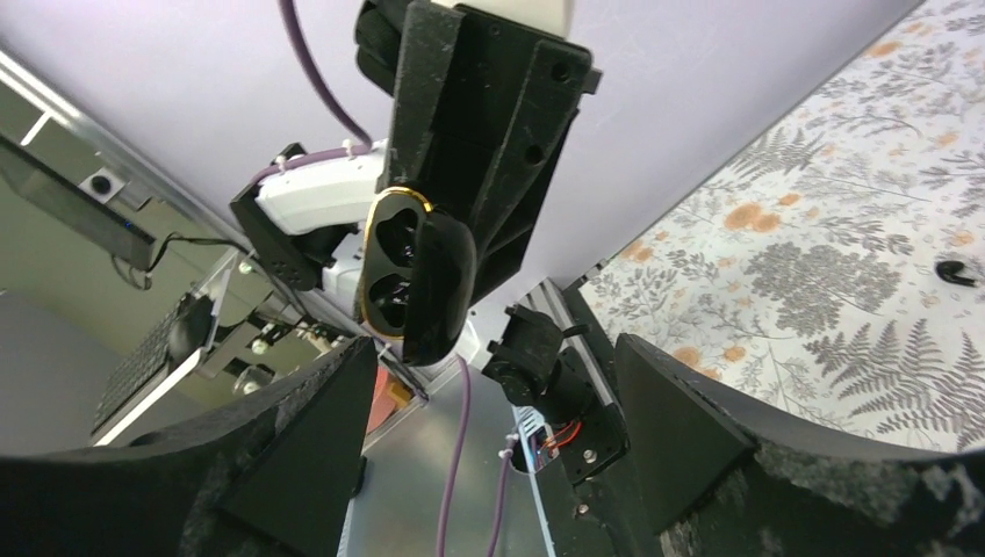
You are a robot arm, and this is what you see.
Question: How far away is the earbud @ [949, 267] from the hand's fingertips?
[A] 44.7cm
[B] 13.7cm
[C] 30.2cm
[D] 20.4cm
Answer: A

